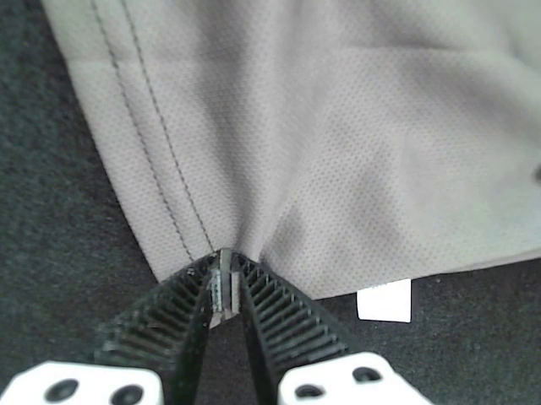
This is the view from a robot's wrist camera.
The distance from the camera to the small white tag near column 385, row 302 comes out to 18 centimeters.
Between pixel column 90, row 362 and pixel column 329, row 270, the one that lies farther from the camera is pixel column 329, row 270.
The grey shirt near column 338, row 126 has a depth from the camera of 15 centimeters.
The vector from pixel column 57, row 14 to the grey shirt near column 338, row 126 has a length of 11 centimeters.
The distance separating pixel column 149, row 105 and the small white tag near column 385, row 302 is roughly 14 centimeters.
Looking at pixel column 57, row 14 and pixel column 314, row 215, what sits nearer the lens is pixel column 57, row 14.
